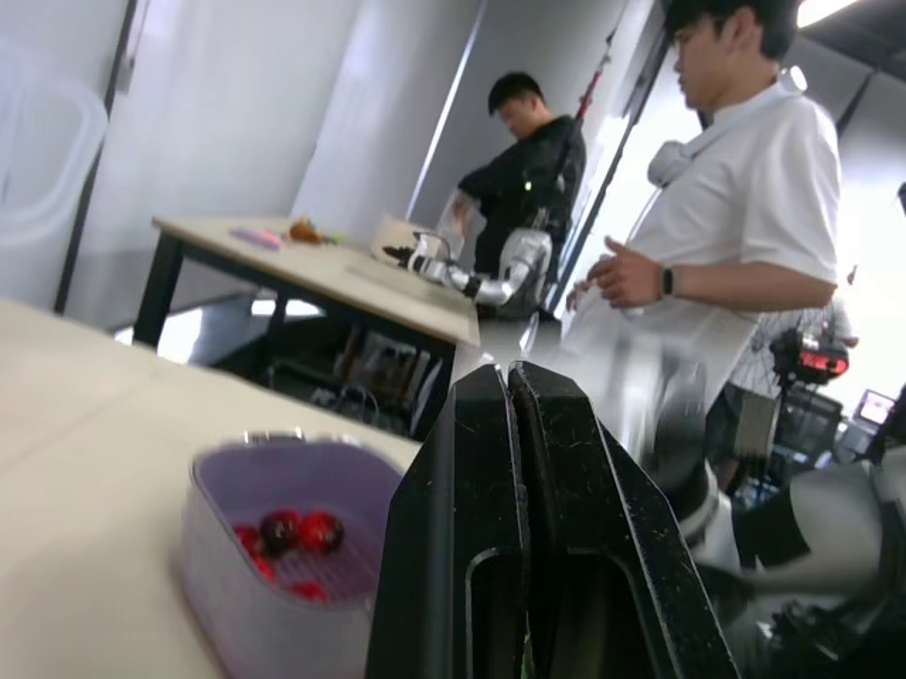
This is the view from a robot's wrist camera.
Ignore everything else; how wide is the red cherry located at column 322, row 531?
Answer: To grasp the red cherry located at column 322, row 531, the gripper must open about 3.1 centimetres.
